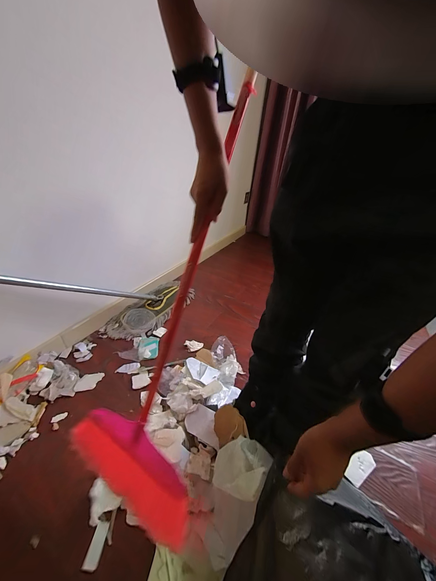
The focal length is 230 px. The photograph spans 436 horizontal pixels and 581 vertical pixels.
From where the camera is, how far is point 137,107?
2.949 feet

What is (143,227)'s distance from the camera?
3.516 feet

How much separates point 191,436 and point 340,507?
0.38 meters

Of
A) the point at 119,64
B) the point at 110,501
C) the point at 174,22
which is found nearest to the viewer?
the point at 174,22

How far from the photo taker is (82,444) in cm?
49.0

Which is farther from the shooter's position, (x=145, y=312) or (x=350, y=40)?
(x=145, y=312)

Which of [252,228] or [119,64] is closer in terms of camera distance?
[119,64]

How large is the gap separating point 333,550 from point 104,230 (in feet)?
3.59

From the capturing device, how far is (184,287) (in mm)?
440

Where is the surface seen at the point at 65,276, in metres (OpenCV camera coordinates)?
(-0.533, -0.050, 0.788)

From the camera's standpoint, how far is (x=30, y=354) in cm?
76.4

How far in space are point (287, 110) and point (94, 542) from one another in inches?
84.60

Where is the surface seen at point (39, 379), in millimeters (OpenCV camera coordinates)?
(-579, 290, 734)

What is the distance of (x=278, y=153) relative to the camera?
1.64m

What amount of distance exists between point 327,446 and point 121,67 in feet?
4.04

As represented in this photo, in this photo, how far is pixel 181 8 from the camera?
1.012 feet

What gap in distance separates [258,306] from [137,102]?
1019 millimetres

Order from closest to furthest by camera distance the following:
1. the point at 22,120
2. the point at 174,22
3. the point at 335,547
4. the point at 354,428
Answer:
the point at 354,428, the point at 174,22, the point at 335,547, the point at 22,120

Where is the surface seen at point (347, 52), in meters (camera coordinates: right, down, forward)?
(0.162, -0.299, 0.283)

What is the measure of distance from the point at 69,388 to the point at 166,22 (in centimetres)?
91.4

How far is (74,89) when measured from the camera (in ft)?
2.35

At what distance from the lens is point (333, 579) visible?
0.34 metres

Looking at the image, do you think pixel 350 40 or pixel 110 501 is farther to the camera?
pixel 110 501
